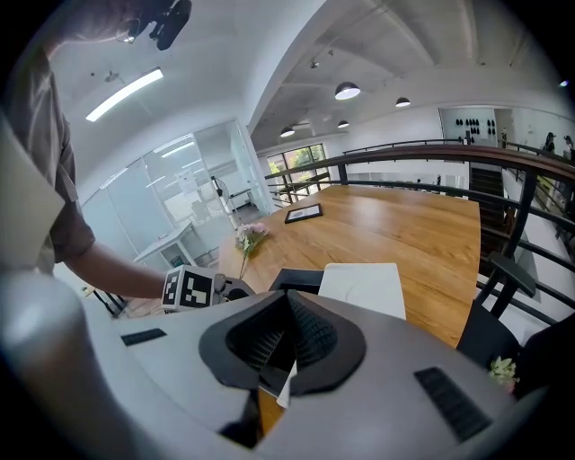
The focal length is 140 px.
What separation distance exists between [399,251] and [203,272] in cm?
46.6

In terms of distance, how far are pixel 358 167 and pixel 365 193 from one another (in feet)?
24.781

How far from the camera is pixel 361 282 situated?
20.9cm

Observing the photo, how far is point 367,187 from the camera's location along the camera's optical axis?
821 millimetres

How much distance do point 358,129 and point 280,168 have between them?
14.585 ft

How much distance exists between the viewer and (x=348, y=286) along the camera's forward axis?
0.707 feet

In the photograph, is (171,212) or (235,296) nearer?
(235,296)

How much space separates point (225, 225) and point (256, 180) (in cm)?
117.5

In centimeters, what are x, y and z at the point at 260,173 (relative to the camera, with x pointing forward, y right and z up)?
(266.9, -56.7, 109.9)

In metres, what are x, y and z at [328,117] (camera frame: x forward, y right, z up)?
(4.566, 1.637, 4.509)

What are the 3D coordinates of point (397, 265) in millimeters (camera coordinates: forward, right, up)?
(284, 277, -98)

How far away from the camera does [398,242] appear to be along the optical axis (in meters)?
0.345

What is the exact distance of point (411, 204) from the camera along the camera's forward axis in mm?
479

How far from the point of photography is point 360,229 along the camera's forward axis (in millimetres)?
464

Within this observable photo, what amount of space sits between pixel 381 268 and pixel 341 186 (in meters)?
0.916

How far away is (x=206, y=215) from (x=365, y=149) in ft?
24.925

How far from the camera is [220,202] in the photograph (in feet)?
8.465

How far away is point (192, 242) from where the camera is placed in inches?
96.78

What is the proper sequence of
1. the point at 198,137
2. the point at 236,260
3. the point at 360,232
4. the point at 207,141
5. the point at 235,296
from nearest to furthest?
the point at 235,296, the point at 360,232, the point at 236,260, the point at 198,137, the point at 207,141

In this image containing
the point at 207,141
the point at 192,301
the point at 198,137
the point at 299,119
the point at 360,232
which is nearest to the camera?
the point at 192,301

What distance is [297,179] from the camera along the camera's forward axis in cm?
644.9

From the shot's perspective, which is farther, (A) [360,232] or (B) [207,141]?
(B) [207,141]

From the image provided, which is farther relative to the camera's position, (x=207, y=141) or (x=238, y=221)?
(x=238, y=221)
